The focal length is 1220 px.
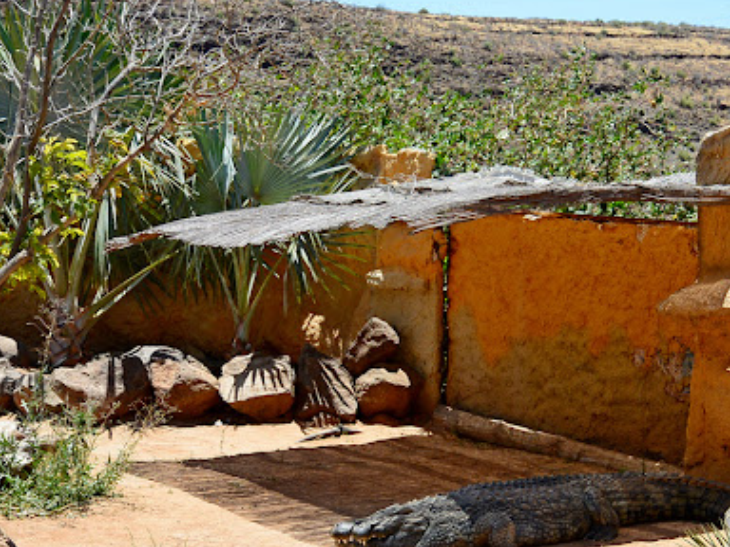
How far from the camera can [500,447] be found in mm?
9771

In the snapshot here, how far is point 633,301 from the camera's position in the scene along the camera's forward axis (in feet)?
29.0

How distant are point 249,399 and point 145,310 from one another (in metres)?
2.30

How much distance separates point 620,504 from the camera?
6.93 metres

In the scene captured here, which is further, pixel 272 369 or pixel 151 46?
pixel 272 369

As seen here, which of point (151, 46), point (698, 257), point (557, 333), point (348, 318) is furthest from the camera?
point (348, 318)

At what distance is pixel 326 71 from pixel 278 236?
23.3 ft

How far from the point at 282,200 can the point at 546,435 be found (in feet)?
12.1

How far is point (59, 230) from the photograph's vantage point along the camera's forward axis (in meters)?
6.10

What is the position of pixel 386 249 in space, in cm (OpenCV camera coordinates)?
(20, -22, 1107)

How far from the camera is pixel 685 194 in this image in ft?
22.2

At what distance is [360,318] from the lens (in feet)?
37.4

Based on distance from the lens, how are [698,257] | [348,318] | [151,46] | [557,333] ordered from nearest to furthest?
1. [151,46]
2. [698,257]
3. [557,333]
4. [348,318]

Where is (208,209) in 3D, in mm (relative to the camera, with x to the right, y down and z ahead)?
(-1486, -603, 11710)

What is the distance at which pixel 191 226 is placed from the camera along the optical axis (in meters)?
9.36

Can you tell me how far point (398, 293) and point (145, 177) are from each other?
2558mm

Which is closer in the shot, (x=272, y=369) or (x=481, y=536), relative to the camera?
(x=481, y=536)

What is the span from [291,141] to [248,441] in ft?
9.93

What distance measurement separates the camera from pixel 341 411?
1063cm

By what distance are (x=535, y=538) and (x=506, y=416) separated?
337 cm

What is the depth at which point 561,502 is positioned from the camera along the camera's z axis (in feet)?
22.1

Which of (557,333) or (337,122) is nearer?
(557,333)

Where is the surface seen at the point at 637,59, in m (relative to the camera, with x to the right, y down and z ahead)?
(9.40, -7.38, 41.66)
